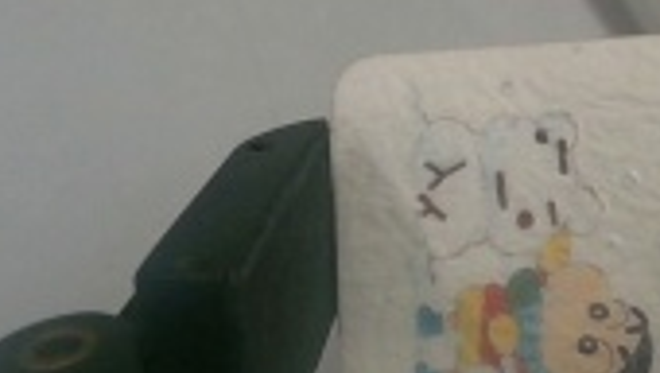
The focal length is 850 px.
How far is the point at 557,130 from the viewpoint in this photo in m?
0.09

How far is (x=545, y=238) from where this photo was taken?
86 mm

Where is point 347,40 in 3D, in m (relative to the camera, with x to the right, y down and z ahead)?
(0.005, -0.034, 0.201)

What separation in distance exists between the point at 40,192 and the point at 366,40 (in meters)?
0.08

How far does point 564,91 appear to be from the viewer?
0.09m

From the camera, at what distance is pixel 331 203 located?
0.306 ft

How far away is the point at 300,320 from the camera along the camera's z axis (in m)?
0.08

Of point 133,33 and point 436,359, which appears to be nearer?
point 436,359

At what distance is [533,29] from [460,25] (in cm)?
1.8

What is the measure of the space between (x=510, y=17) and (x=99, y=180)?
99 millimetres

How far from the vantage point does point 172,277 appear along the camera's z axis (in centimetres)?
7.0

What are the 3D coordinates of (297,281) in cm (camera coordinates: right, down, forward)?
(-0.3, 0.9, 8.2)

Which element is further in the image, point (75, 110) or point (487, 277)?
point (75, 110)

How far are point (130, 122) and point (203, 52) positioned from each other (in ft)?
0.08

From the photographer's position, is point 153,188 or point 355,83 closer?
point 355,83

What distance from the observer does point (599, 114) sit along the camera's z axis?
0.286 feet

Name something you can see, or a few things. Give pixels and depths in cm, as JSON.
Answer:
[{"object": "small white square packet", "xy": [580, 285], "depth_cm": 8.5}]

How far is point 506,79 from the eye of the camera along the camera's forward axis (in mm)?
90
